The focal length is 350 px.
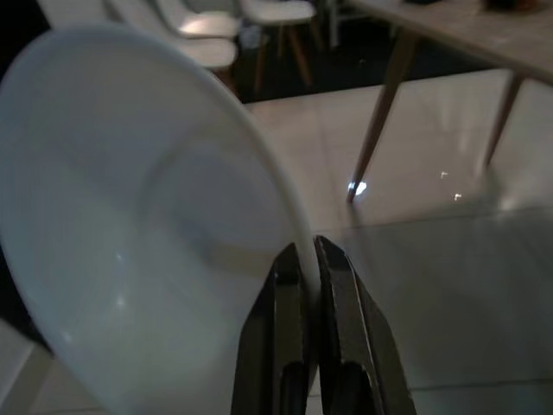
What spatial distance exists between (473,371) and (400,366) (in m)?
0.90

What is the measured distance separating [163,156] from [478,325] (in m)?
0.94

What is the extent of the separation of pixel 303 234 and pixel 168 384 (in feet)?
0.35

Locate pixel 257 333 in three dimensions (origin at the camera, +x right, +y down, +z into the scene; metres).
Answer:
(-0.004, 0.025, 0.071)

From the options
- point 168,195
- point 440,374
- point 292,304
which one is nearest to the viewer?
point 292,304

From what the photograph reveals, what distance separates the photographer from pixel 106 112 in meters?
0.12

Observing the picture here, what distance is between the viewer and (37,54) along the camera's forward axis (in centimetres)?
10.3

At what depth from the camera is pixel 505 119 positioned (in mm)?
1170

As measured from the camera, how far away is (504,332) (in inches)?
33.32

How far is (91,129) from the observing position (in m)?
0.13

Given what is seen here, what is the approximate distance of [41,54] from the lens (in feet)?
0.34

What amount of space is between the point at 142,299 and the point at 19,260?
0.171 feet

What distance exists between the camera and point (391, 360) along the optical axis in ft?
0.22

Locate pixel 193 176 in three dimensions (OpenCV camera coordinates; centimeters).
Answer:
(-3.1, -1.1, 12.7)

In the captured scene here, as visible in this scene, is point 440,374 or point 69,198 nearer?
point 69,198

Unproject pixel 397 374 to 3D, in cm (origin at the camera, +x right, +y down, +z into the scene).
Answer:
(2.1, 3.0, 6.5)

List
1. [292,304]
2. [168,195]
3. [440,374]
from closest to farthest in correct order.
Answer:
[292,304] → [168,195] → [440,374]

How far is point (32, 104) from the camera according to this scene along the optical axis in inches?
4.69

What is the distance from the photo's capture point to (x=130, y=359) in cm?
15.5

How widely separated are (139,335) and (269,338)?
110 millimetres

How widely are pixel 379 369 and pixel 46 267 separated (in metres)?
0.15

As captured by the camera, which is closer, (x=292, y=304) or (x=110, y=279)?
(x=292, y=304)

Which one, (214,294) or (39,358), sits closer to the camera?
(214,294)
